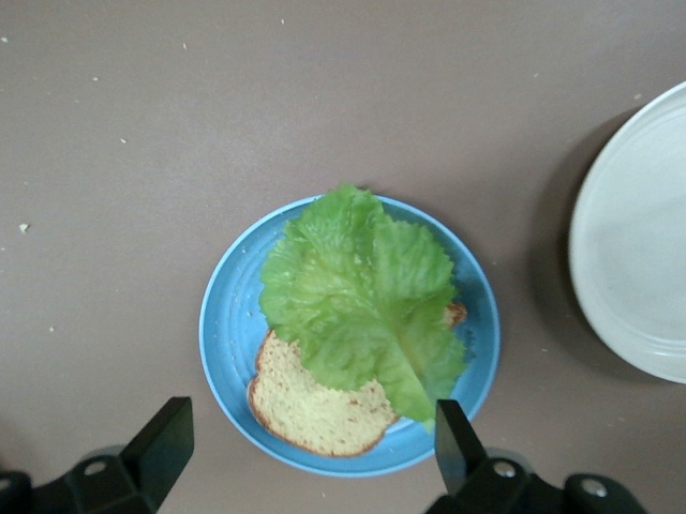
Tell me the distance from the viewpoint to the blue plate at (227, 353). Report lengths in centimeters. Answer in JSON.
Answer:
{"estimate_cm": 29.1}
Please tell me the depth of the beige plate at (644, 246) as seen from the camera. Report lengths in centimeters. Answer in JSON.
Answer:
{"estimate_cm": 27.4}
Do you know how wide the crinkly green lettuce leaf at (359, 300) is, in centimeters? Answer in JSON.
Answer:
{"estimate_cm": 14.6}
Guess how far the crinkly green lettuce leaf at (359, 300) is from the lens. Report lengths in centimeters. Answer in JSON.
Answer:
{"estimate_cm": 25.3}
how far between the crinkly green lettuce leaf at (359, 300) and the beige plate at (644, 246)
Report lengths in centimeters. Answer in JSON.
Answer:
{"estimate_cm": 19.5}
